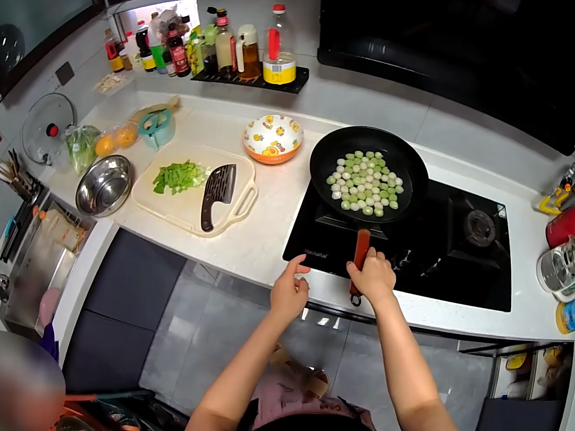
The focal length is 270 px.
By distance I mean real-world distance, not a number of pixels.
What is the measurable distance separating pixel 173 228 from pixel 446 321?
87.0 cm

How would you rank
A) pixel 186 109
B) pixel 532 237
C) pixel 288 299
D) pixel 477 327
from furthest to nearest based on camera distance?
1. pixel 186 109
2. pixel 532 237
3. pixel 477 327
4. pixel 288 299

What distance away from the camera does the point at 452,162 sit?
873 mm

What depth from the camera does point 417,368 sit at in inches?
13.63

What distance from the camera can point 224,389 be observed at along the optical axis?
0.353 m

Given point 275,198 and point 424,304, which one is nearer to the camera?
point 424,304

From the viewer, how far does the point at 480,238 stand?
70.3 centimetres

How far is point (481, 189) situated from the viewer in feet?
2.767

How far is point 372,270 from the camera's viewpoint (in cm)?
46.9

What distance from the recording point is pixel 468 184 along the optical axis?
33.56 inches

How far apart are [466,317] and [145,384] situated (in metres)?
1.643

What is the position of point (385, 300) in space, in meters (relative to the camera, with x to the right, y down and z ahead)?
(0.164, 0.147, 0.422)

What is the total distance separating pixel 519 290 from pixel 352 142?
789 mm

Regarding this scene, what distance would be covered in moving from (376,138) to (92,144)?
117.8cm

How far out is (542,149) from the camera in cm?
67.4

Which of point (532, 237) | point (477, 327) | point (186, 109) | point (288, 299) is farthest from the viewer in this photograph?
point (186, 109)

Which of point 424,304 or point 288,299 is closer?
point 288,299

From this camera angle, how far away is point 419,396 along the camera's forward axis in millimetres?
314

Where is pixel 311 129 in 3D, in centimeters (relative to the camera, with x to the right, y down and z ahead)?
(8.5, -30.9, 93.3)

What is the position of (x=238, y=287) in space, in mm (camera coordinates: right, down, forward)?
(-285, 414, 1505)

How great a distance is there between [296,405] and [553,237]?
113.3 cm

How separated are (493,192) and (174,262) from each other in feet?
5.253

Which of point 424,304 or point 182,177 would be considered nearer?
point 424,304
